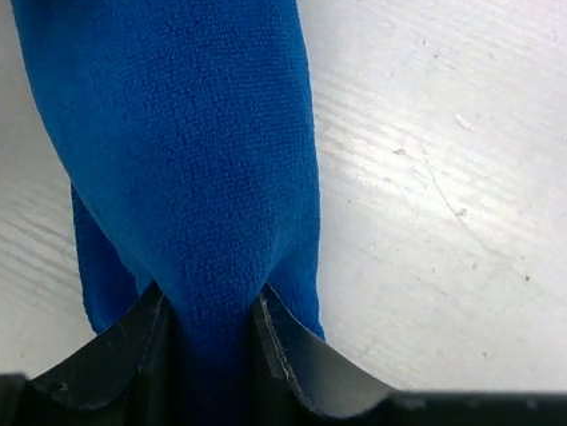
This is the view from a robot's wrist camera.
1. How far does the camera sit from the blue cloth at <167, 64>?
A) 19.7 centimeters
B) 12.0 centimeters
B
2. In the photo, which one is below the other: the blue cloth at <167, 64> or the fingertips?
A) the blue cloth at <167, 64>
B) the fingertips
B
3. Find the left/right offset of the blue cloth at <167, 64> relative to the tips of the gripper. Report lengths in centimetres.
1.0 centimeters to the left
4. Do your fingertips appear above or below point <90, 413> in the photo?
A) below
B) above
B
